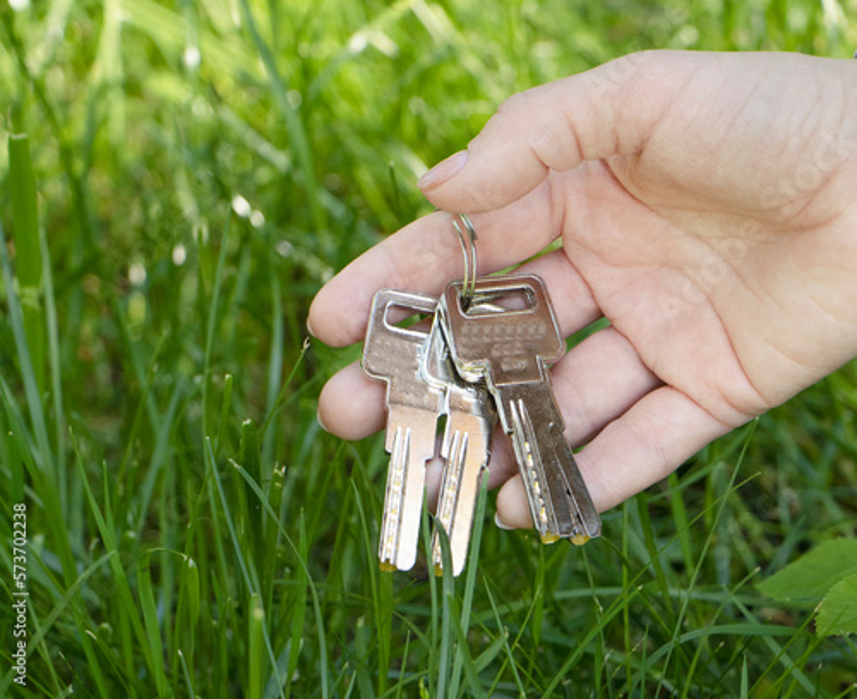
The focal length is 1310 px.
What's the key blade @ (x=461, y=478)'s width? -> 0.8 cm
So how far away from us is the key blade @ (x=461, y=478) in this picture? -> 27.8 cm
Tell me the actual length of the bunch of keys @ (x=470, y=396). -> 7.7 cm
Guess how far the key @ (x=401, y=420) is from the lens. -> 28.2 cm
How far is it from the key blade @ (x=461, y=478) over to the key ring @ (x=468, y=257)? -> 5.0 cm
